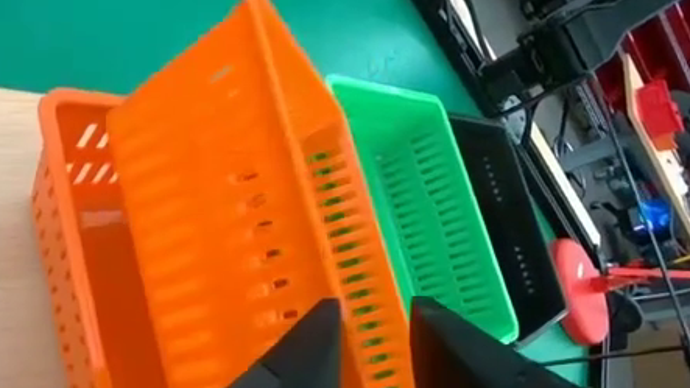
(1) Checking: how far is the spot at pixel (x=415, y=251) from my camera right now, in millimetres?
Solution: Looks like 339 mm.
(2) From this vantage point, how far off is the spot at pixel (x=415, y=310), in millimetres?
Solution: It's 99 mm away.
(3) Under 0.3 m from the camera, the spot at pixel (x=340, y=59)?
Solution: Nope.
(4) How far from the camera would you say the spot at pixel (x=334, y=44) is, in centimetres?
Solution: Its depth is about 44.9 cm.
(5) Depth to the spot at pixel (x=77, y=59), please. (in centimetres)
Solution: 25.8 cm from the camera.
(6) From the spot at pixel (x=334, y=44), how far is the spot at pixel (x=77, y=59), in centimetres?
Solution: roughly 23.8 cm
